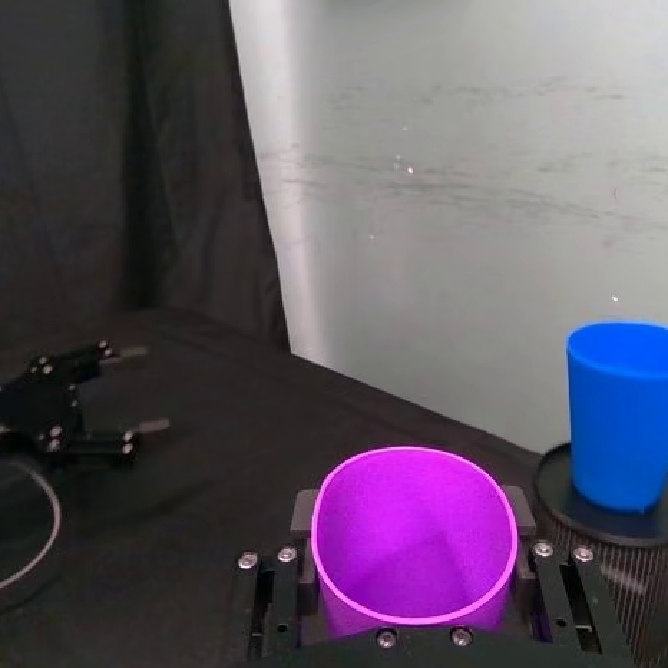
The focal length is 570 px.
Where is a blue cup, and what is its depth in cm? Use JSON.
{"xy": [618, 382], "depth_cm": 25.1}
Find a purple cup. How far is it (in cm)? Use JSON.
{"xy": [414, 532], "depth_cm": 17.0}
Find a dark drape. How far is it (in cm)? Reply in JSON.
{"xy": [86, 182], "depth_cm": 78.7}
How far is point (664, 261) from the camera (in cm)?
64.6
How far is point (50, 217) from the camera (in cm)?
77.3
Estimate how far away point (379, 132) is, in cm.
86.4
